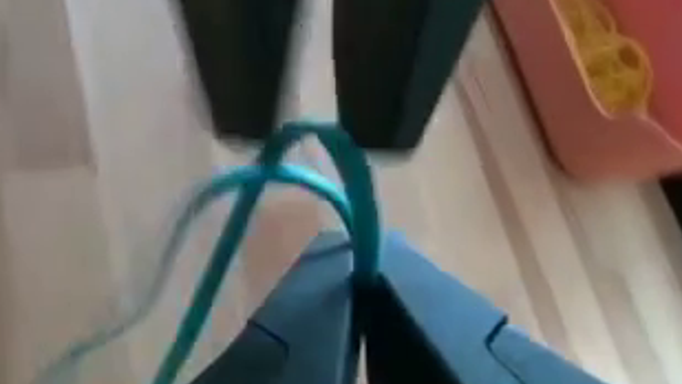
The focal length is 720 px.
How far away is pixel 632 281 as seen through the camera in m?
0.364

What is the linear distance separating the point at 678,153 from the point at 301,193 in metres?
0.170

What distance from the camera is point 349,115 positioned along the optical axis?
0.285 feet

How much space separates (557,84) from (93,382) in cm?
25.1

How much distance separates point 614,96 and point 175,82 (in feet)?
0.815

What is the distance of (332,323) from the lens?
74mm

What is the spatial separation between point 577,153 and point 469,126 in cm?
5.5

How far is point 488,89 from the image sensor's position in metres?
0.357

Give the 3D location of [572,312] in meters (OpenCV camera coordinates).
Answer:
(0.102, 0.053, 0.329)

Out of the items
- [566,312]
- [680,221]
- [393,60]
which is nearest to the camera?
[393,60]

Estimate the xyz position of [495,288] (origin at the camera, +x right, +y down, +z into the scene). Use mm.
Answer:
(64, 39, 308)

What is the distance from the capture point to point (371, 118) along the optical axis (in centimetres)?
8.4

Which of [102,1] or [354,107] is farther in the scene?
[102,1]

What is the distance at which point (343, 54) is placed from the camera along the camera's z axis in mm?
87

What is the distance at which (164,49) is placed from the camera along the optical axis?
0.255 meters

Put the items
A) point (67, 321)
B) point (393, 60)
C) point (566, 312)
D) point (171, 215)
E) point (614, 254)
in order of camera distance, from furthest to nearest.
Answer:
point (614, 254) → point (566, 312) → point (171, 215) → point (67, 321) → point (393, 60)

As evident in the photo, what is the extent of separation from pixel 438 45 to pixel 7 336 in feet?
0.526

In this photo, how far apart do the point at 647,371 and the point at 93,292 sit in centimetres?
25.7

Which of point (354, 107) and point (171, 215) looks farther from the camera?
point (171, 215)

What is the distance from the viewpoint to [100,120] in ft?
0.757

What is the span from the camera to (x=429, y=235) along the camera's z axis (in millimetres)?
297

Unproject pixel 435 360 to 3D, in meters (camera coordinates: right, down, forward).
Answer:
(0.009, 0.015, 0.068)

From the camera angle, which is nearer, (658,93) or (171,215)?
(171,215)
